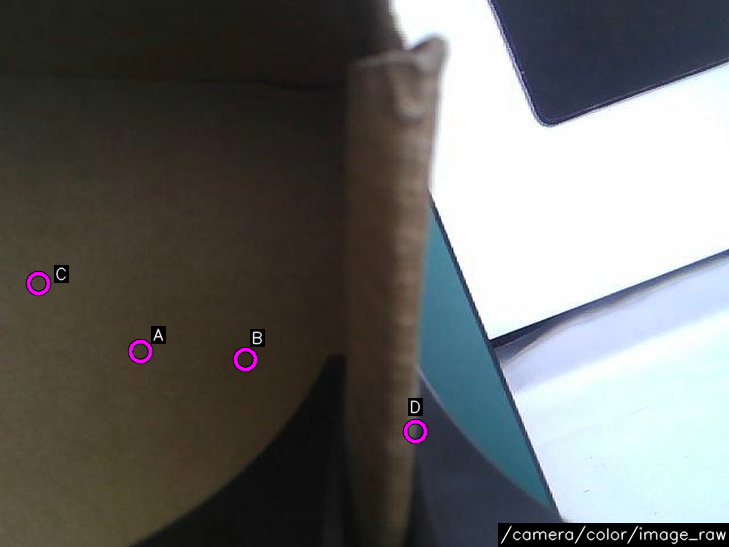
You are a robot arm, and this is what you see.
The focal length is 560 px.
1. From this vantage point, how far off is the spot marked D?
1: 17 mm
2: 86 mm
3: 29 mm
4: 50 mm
2
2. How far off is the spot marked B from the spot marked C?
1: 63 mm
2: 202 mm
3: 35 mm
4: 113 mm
1
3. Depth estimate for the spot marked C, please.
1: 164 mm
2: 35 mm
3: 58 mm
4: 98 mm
1
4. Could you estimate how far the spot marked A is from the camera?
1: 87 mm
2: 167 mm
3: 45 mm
2
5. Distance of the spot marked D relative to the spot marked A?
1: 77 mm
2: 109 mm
2
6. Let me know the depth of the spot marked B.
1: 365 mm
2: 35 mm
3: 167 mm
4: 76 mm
3
